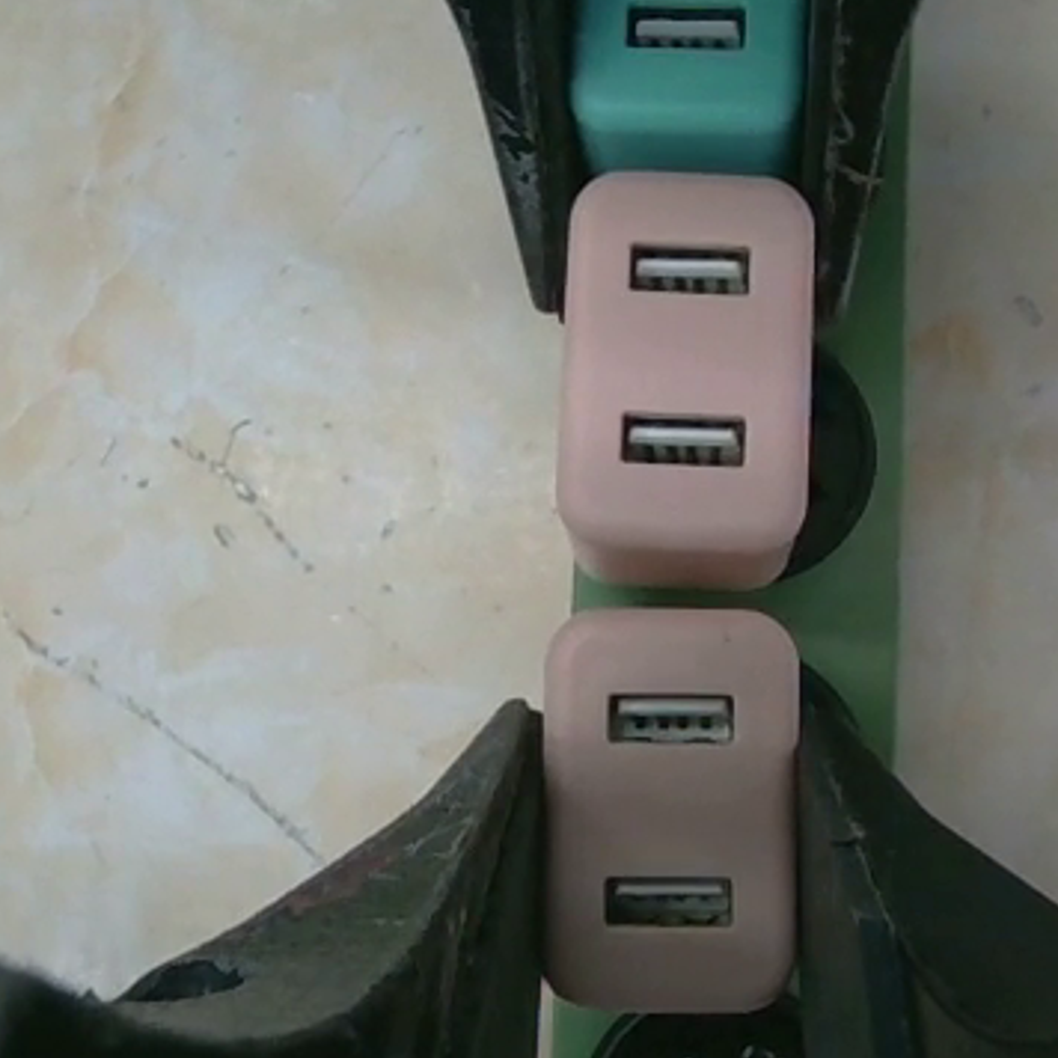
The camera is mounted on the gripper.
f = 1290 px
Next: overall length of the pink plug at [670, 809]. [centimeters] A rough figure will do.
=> around 4 cm
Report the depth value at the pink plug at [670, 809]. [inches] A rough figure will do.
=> around 5 in
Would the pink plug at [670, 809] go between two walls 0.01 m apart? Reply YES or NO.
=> NO
